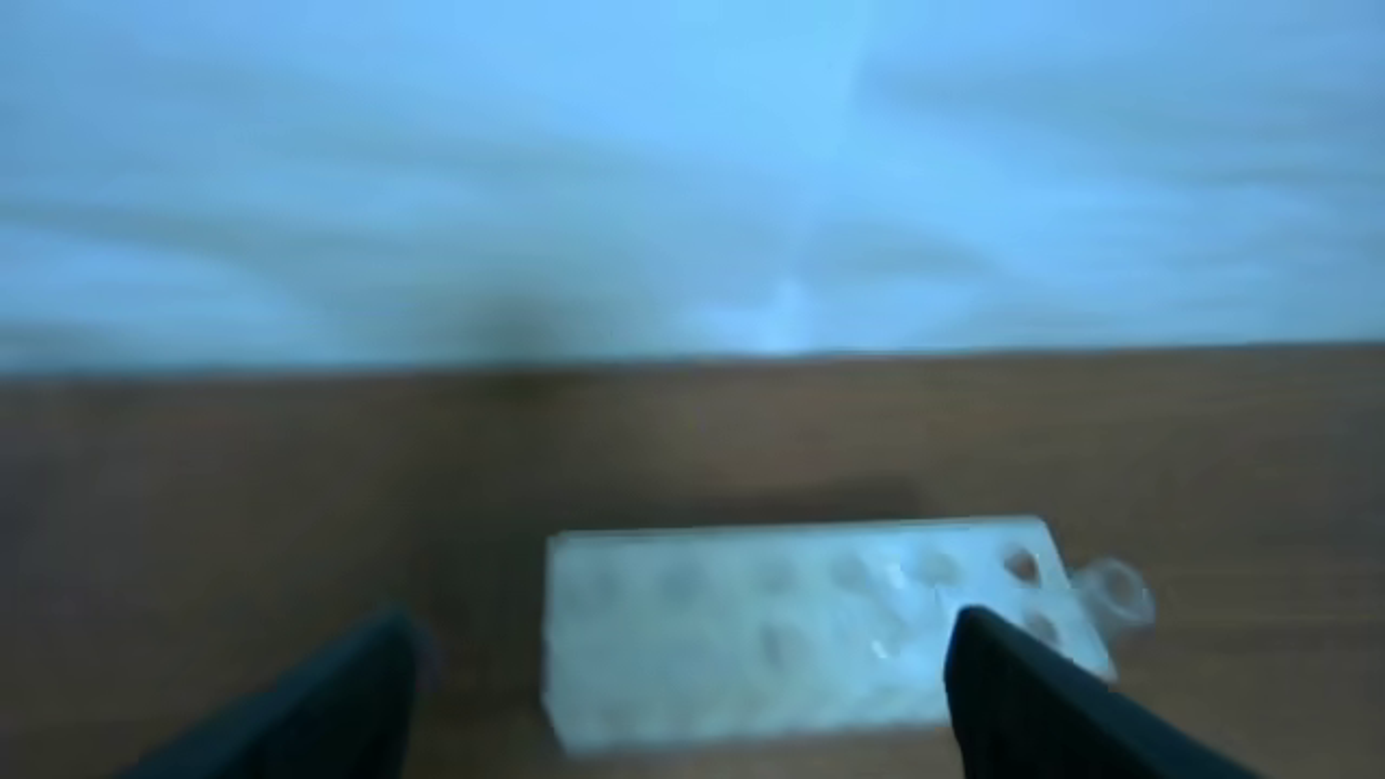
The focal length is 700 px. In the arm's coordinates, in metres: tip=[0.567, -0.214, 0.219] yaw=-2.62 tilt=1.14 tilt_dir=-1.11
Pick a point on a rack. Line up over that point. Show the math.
Rack: at (801, 628)
Going straight down, the gripper lands: below the picture
Offset right in the picture ≈ 0.048 m
Offset up in the picture ≈ 0.053 m
Picture right, in the arm's axes = (cos(yaw), sin(yaw)) = (cos(-2.62), sin(-2.62)) = (-0.867, -0.498)
Picture up, in the arm's axes = (-sin(yaw), cos(yaw)) = (0.498, -0.867)
Move = offset right · picture right + offset up · picture up = 0.048 · (-0.867, -0.498) + 0.053 · (0.498, -0.867) = (-0.015, -0.070) m
New position = tip + move = (0.567, -0.214) + (-0.015, -0.070) = (0.552, -0.284) m
Length of the move = √((-0.015)² + (-0.070)²) = 0.072 m
Already lined up (within 0.02 m)? 0.072 ≥ 0.02, so no
